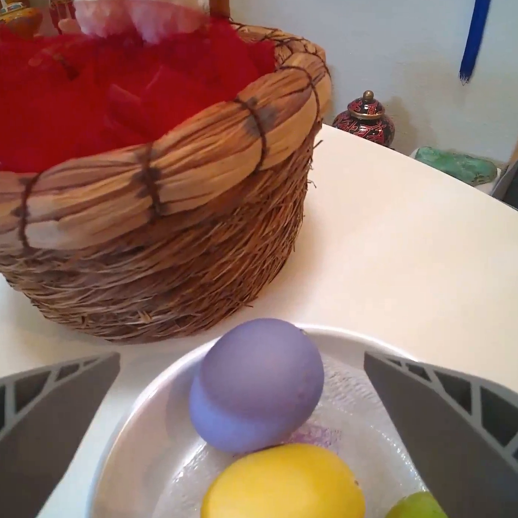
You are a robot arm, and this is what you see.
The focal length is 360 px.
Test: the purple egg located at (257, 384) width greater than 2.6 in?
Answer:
no
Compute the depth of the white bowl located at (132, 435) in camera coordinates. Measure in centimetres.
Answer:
12.2 cm
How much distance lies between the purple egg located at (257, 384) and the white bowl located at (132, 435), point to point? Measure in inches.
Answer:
2.0 in
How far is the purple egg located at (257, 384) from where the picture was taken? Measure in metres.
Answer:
0.112 m
